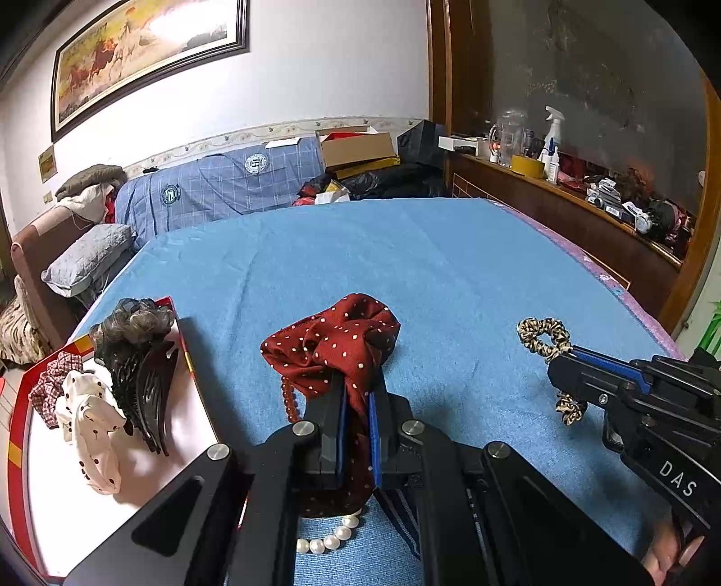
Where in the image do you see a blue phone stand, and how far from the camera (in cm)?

There isn't a blue phone stand in this view.

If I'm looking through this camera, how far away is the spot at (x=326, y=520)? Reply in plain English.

It's about 12.6cm away.

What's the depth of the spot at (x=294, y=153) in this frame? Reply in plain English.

Depth: 133.9cm.

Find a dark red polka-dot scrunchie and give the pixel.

(x=336, y=338)

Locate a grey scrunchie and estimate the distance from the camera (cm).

(x=131, y=322), 17.1cm

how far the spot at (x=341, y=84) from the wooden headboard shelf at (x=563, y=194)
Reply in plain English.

They're about 148.7cm apart.

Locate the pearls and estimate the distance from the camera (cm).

(x=329, y=539), 11.3cm

